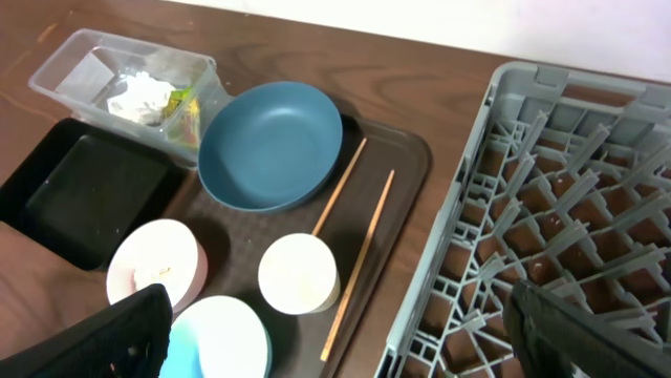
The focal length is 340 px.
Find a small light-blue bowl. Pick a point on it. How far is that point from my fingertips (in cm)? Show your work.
Where the fingertips would meet: at (331, 312), depth: about 9.5 cm
Small light-blue bowl: at (271, 143), depth: about 50.6 cm
Ahead = object depth - fingertip depth = 50.6 - 9.5 = 41.1 cm
Right of the fingertips: about -9.1 cm
Down from the fingertips: about -10.0 cm
Straight-line distance = sqrt(ahead^2 + right^2 + down^2) = sqrt(41.1^2 + (-9.1)^2 + (-10.0)^2) = 43.3 cm
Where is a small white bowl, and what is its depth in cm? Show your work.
Position in the image: (159, 252)
Edge pixels: (113, 258), (207, 270)
Size in the image = sqrt((207 - 113)^2 + (270 - 258)^2) = 95 px
Real size: about 12.0 cm
Depth = focal length * real size / size in the image = 340 * 12.0 / 95 = 42.9 cm
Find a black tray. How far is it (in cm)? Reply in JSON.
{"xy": [91, 185], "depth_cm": 54.3}
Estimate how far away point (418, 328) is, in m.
0.353
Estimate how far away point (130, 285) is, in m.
0.429
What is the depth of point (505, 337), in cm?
33.0
